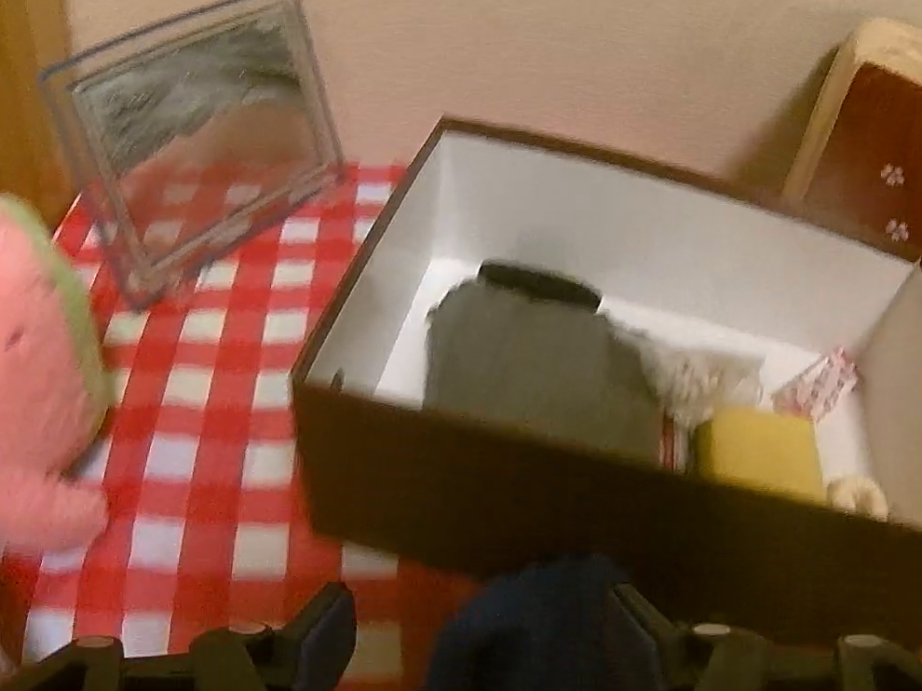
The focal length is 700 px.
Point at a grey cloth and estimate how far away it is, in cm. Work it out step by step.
Position in the image: (549, 369)
Opposite edges: (427, 338), (655, 395)
Span in pixels = √((655 − 427)² + (395 − 338)²) = 235 px
Actual span ≈ 13.9 cm
Depth = focal length × actual span ÷ span in pixels = 700 × 13.9 ÷ 235 = 41.4 cm
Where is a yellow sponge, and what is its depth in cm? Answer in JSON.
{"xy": [752, 448], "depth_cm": 36.8}
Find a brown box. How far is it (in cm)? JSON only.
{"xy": [689, 259], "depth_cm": 44.7}
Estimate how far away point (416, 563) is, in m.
0.341
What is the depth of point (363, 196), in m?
0.542
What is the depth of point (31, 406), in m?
0.268
